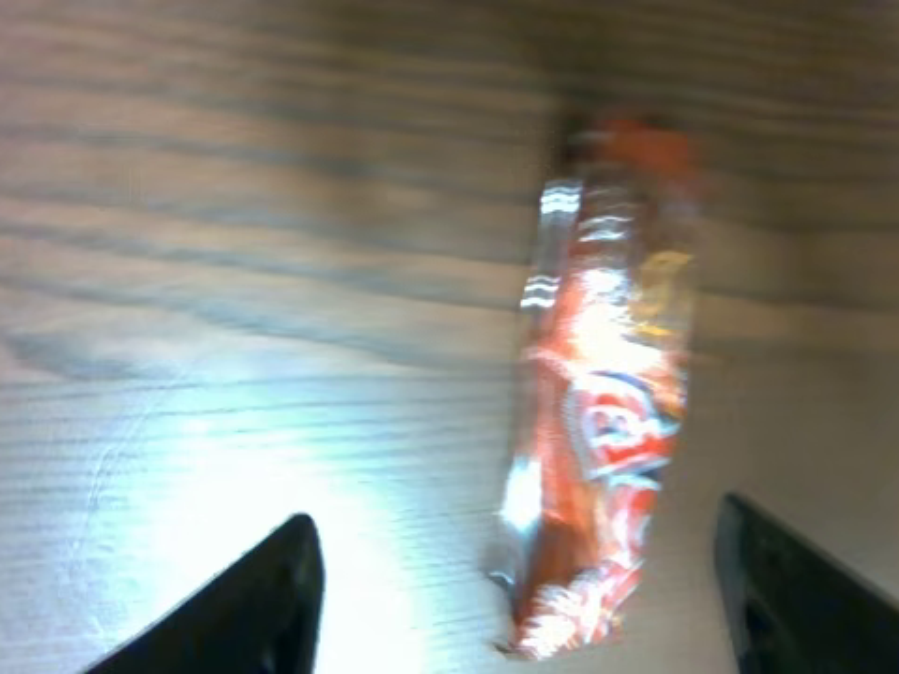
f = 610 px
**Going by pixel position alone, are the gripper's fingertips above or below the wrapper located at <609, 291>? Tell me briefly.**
In the shot, the gripper's fingertips are below the wrapper located at <609, 291>.

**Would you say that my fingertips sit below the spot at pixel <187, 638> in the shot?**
No.

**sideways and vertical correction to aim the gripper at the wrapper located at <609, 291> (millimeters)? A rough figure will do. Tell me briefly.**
30 mm right and 10 mm up should do it.

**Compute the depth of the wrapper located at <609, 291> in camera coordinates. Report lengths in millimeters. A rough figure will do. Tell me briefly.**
About 175 mm.

